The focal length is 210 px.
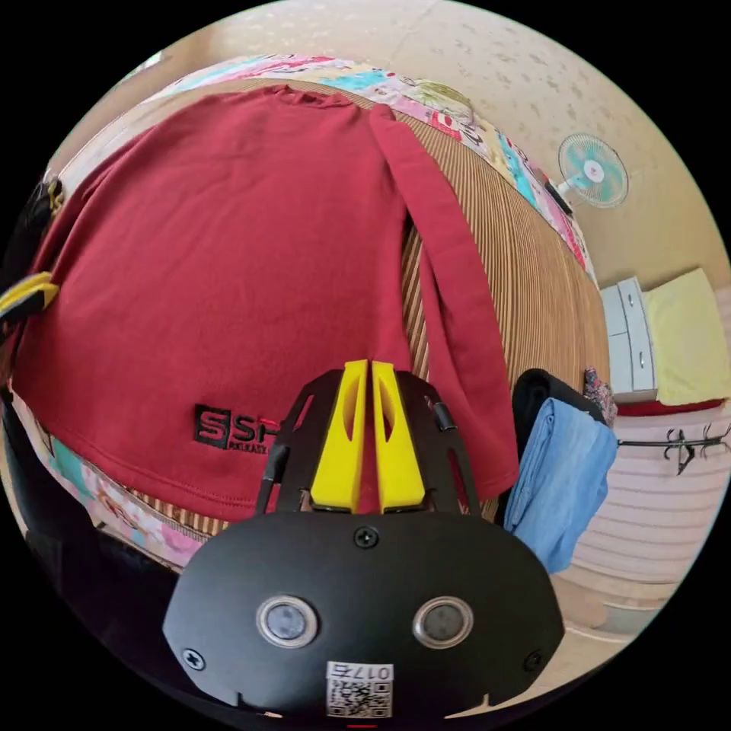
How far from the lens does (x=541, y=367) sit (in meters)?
0.398
